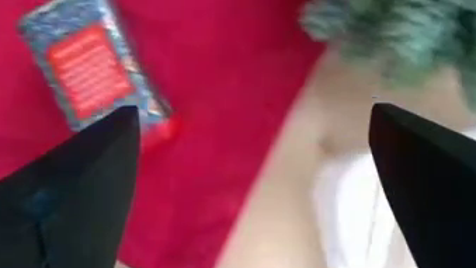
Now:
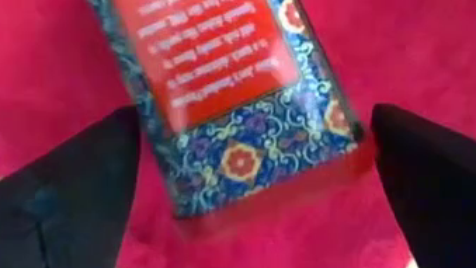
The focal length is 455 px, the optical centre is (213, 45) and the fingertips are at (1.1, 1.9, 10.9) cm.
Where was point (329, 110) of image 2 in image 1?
[150, 102]
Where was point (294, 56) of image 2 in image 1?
[132, 81]
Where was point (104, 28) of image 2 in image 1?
[48, 80]
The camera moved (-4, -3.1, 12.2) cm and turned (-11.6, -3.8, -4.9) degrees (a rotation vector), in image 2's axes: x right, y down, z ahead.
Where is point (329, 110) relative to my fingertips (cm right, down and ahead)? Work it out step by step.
In image 1: (150, 102)
Lens distortion: small
With the camera's turn undone = (150, 102) rotated by (11.6, 3.8, 4.9) degrees = (180, 5)
Parallax in x = 180 - 329 = -149 px
Pixels from centre = 180 - 213 = -33 px
Depth = (focal length * move right - pixels from centre * move ahead) / parallax = (455 * (-4) - (-33) * 12.2) / (-149) = (-1820 - (-402.6)) / (-149) = -1417.4 / (-149) = 9.5 cm
Right of the camera = (x - centre x) * depth / focal length = (329 - 213) * 9.5 / 455 = 2.4 cm
Down from the camera = (y - centre y) * depth / focal length = (110 - 45) * 9.5 / 455 = 1.4 cm
Offset = (right, down, depth) - fingertips = (2.4, 1.4, 9.5) - (1.1, 1.9, 10.9) = (1.3, -0.5, -1.4) cm
Is that point where the fingertips would close? yes
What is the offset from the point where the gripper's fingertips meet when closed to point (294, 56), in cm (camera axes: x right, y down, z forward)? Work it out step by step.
In image 1: (132, 81)
Lens distortion: small
With the camera's turn undone = (132, 81) rotated by (11.6, 3.8, 4.9) degrees = (164, -17)
Parallax in x = 164 - 294 = -130 px
Pixels from centre = 164 - 213 = -49 px
Depth = (focal length * move right - pixels from centre * move ahead) / parallax = (455 * (-4) - (-49) * 12.2) / (-130) = (-1820 - (-597.8)) / (-130) = -1222.2 / (-130) = 9.4 cm
Right of the camera = (x - centre x) * depth / focal length = (294 - 213) * 9.4 / 455 = 1.7 cm
Down from the camera = (y - centre y) * depth / focal length = (56 - 45) * 9.4 / 455 = 0.2 cm
Offset = (right, down, depth) - fingertips = (1.7, 0.2, 9.4) - (1.1, 1.9, 10.9) = (0.6, -1.7, -1.5) cm
Is that point where the fingertips would close? no
